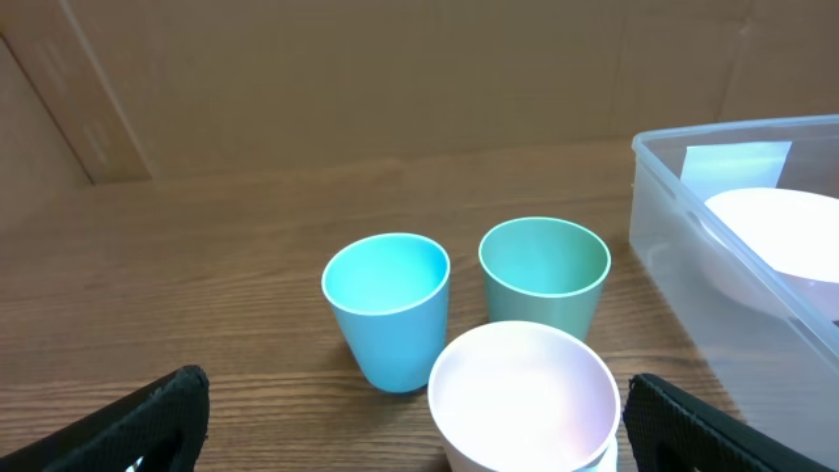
If x-coordinates increased from the right edge toward the left edge, would the green cup at pixel <546, 260> have a lower x-coordinate than the blue cup at pixel <386, 274>?

yes

If the green cup at pixel <546, 260> were pushed to the left in the image, would it end up nearer the photo's centre?

yes

